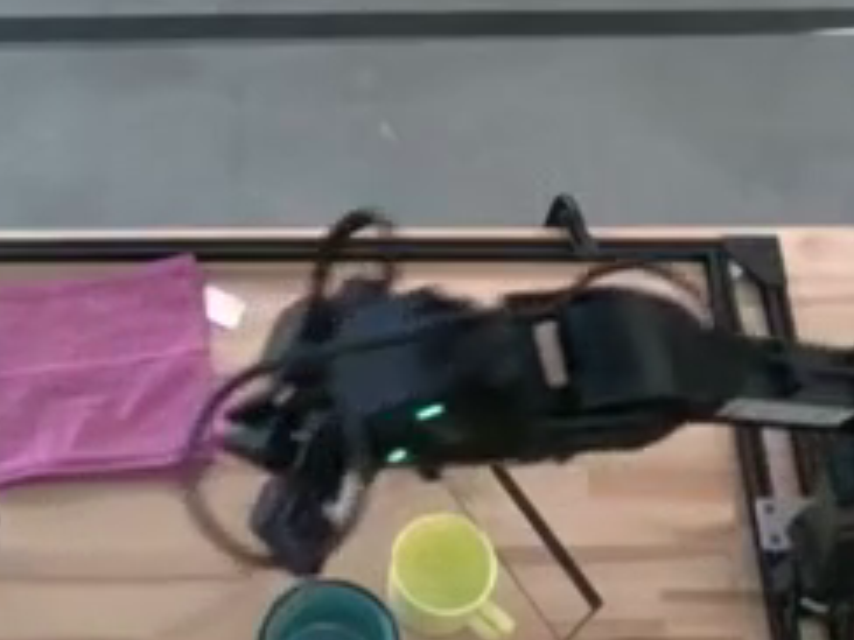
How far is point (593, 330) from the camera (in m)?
0.537
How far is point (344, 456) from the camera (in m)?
0.618
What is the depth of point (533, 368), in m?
0.534
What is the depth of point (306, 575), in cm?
60.2
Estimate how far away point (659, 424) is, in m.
0.530
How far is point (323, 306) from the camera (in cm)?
59.0
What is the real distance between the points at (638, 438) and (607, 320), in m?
0.059
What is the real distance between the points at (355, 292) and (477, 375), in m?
0.167
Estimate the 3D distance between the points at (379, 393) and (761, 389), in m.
0.206
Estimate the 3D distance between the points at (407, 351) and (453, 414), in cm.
3.8
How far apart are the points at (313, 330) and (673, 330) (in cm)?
17.9
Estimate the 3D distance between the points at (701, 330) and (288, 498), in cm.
22.6
